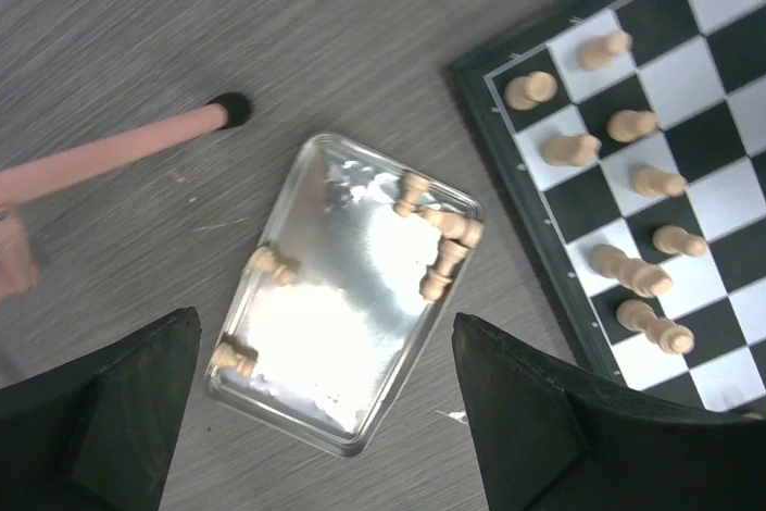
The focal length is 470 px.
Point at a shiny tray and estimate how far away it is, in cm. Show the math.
Location: (337, 326)
Endpoints: (279, 429), (402, 166)
Size in pixels = √((402 − 279)² + (429 − 166)²) = 290 px
Actual size ≈ 19.8 cm
Depth = focal length × actual size ÷ size in pixels = 470 × 19.8 ÷ 290 = 32.1 cm
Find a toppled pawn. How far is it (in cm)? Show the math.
Location: (663, 331)
Endpoints: (619, 306), (691, 349)
Size in pixels = √((691 − 619)² + (349 − 306)²) = 84 px
Actual size ≈ 4.6 cm
Depth = focal length × actual size ÷ size in pixels = 470 × 4.6 ÷ 84 = 25.7 cm
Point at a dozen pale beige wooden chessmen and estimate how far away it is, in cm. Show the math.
Location: (263, 263)
Endpoints: (254, 251), (287, 284)
Size in pixels = √((287 − 254)² + (284 − 251)²) = 47 px
Actual size ≈ 2.9 cm
Depth = focal length × actual size ÷ size in pixels = 470 × 2.9 ÷ 47 = 29.0 cm
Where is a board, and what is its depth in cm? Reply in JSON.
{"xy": [705, 70], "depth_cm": 24.9}
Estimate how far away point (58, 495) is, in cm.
7.3
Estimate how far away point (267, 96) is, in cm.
28.5
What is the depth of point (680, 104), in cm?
25.3
